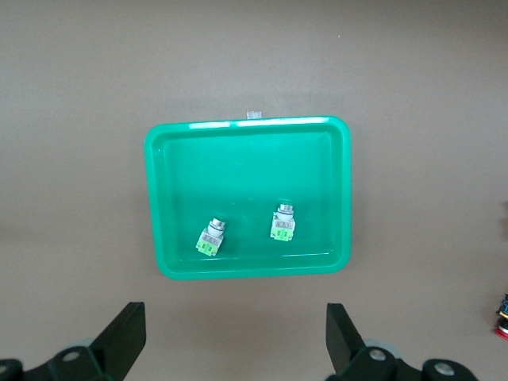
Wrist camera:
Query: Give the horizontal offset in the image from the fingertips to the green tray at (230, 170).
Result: 35 millimetres to the left
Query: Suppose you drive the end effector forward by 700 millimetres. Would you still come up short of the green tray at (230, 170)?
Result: no
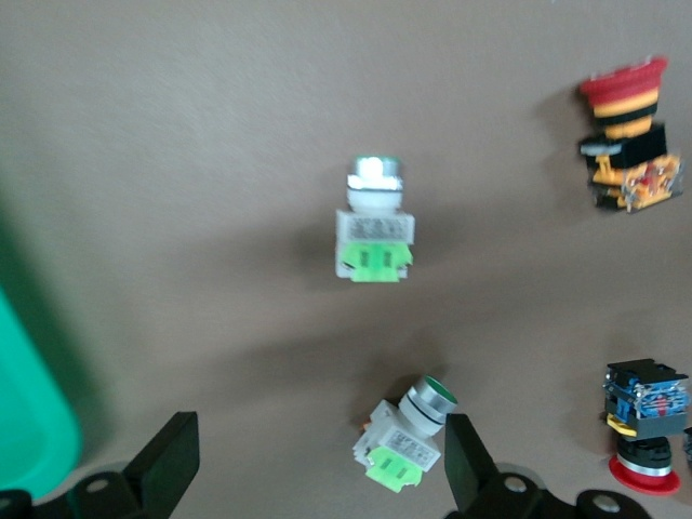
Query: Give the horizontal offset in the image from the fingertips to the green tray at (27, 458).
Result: 157 millimetres to the left
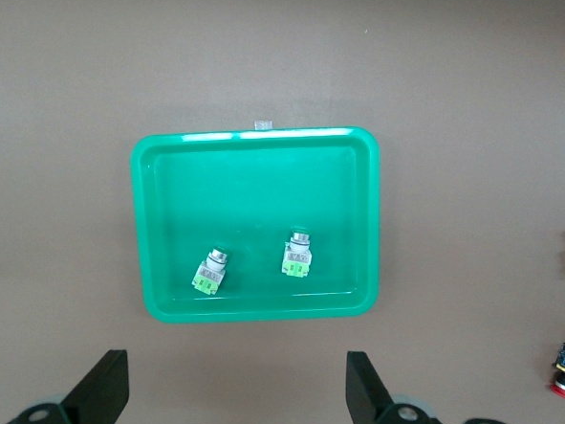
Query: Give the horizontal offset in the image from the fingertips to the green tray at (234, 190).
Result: 29 millimetres to the left
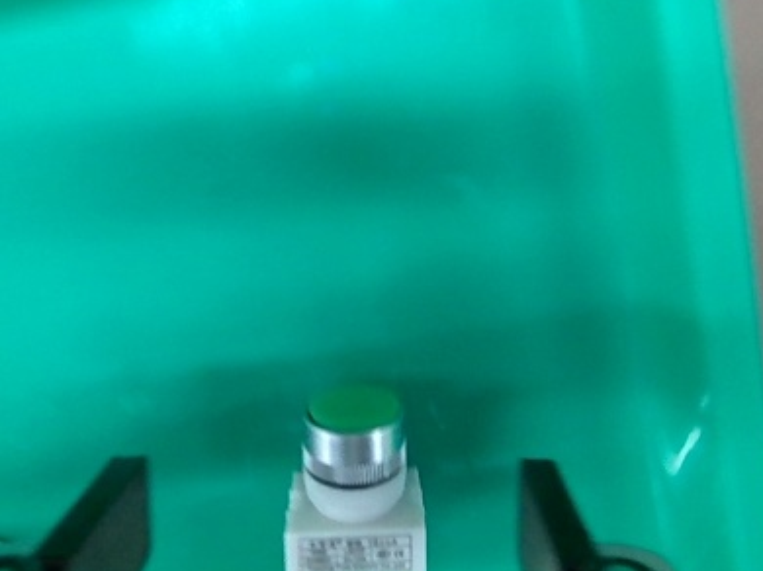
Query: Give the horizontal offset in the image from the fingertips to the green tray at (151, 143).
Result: 50 millimetres to the left
